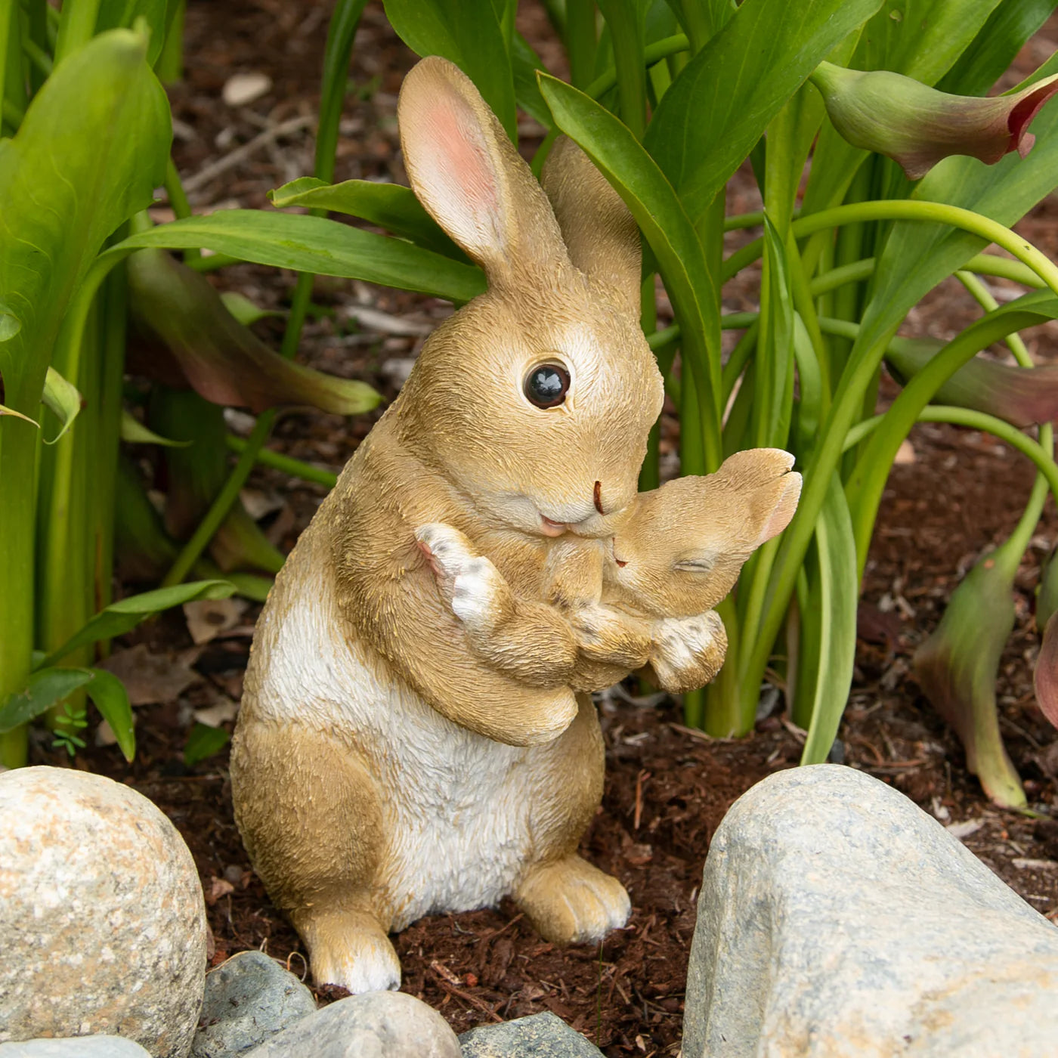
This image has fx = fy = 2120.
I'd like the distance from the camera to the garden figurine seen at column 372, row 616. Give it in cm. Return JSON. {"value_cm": 61.1}
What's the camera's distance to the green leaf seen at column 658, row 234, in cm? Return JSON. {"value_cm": 61.3}
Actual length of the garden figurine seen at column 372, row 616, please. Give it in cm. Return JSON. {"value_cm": 25.1}
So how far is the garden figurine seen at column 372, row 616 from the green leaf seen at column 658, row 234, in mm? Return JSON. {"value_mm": 138}
